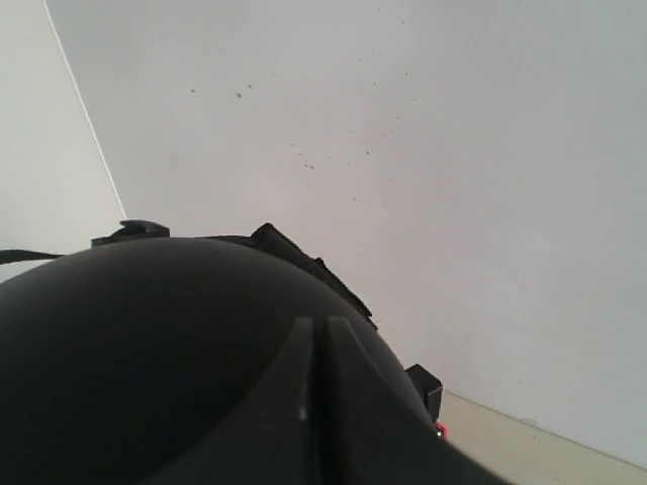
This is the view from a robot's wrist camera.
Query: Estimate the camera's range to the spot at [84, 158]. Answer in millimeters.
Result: The camera is 836 mm from the spot at [84, 158].
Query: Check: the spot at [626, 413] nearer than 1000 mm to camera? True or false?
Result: True
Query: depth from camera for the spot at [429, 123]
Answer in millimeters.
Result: The spot at [429, 123] sits about 512 mm away.
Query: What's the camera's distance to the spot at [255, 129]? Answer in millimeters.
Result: 651 mm from the camera.
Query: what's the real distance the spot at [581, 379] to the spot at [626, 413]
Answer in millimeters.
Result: I get 57 mm.
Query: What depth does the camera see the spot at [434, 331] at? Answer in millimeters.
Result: Around 649 mm.
